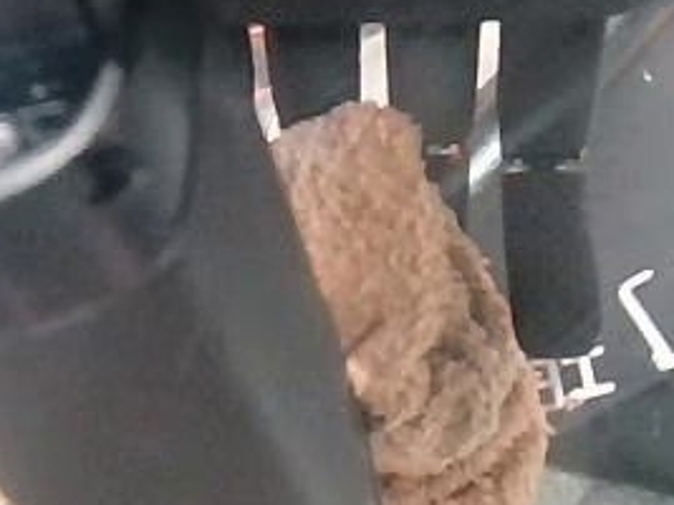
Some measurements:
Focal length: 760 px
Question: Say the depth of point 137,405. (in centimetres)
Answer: That's 6.2 centimetres.

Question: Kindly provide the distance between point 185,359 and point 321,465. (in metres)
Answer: Looks like 0.022 metres.

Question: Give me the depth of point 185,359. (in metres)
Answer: Roughly 0.061 metres from the viewpoint.

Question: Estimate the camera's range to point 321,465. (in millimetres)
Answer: Maybe 75 millimetres.

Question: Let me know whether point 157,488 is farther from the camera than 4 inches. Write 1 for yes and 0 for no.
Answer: 0

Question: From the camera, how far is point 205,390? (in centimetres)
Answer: I'd estimate 6.3 centimetres.

